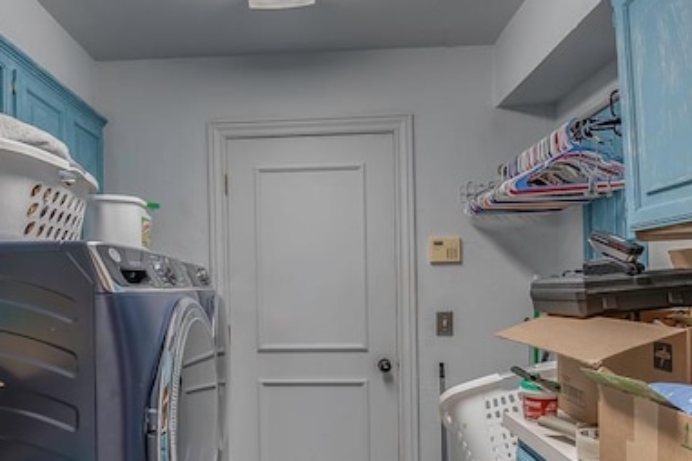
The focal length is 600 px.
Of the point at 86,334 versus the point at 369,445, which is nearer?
the point at 86,334

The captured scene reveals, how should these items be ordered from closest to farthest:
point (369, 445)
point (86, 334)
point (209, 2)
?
point (86, 334), point (209, 2), point (369, 445)

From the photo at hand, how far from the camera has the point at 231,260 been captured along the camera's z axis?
2.89m

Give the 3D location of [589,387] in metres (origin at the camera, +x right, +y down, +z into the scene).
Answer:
(0.57, 0.37, 1.46)

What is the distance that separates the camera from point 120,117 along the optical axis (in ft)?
9.61

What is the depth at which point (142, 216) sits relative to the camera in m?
2.02

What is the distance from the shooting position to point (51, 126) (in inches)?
91.5

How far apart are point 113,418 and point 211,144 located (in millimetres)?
1904

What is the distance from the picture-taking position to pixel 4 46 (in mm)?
1977

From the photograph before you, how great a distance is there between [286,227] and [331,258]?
0.27 m

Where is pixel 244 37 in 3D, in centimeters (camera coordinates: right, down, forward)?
(-47, -86, 275)

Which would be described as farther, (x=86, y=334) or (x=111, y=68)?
(x=111, y=68)

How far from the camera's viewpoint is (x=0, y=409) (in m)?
1.20

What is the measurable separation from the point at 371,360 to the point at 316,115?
3.96 ft

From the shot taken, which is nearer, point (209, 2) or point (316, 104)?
point (209, 2)

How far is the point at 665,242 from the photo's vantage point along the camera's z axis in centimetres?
208

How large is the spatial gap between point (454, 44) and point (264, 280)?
1.43 m

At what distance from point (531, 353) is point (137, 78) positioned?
230cm

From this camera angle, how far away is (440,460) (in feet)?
9.24

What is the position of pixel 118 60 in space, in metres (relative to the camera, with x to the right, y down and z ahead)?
(-1.12, -0.83, 2.93)

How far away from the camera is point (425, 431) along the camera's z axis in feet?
9.26

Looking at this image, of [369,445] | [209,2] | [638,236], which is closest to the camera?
[638,236]

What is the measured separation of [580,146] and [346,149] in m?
1.29
